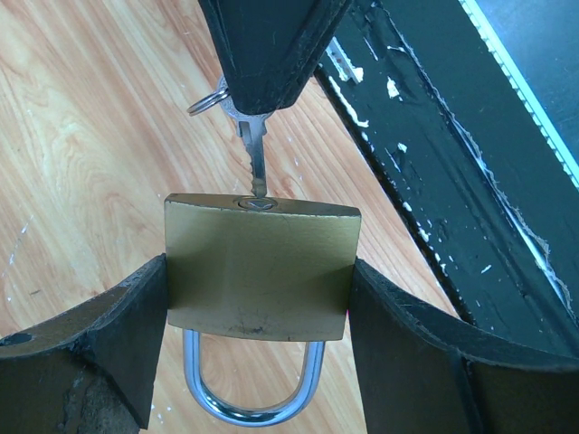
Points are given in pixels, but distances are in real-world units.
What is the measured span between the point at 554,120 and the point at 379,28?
146 mm

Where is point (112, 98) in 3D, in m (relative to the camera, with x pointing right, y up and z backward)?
(-0.124, 0.083, -0.265)

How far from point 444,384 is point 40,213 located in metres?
0.269

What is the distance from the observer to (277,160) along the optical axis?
275 mm

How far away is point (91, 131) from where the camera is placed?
26.1 cm

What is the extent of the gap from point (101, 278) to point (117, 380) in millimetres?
189

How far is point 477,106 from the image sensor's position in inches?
11.57

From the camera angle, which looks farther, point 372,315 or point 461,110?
point 461,110

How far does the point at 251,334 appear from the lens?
0.140 m

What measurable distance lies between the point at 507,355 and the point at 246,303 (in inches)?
3.36

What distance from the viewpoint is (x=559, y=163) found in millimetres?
297

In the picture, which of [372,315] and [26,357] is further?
[372,315]

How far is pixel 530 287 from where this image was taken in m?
0.288

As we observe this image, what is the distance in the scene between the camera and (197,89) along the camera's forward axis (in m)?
0.273

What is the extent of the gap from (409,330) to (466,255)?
222 millimetres

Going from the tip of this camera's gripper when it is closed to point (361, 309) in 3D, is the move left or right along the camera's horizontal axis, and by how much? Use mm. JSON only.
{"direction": "right", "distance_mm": 34}

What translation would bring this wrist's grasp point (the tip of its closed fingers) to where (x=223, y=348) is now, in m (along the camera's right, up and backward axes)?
(-0.033, -0.070, -0.110)

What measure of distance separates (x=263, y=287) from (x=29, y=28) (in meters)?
0.268

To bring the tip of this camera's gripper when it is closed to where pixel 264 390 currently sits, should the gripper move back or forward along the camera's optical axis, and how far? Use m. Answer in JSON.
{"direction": "forward", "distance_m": 0.111}

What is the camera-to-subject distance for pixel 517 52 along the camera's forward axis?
0.303 meters

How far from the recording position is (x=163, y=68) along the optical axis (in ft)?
0.890

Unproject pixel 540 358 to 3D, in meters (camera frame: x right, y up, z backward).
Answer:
(0.043, -0.024, -0.069)

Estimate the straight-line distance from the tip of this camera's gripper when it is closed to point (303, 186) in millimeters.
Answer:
135

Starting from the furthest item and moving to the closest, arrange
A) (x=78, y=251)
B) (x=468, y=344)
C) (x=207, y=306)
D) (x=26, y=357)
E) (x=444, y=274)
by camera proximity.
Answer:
(x=444, y=274) → (x=78, y=251) → (x=207, y=306) → (x=468, y=344) → (x=26, y=357)

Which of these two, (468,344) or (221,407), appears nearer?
(468,344)

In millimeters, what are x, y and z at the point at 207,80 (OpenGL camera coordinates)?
(-58, 97, -274)

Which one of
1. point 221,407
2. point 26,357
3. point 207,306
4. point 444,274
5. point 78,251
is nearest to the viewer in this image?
point 26,357
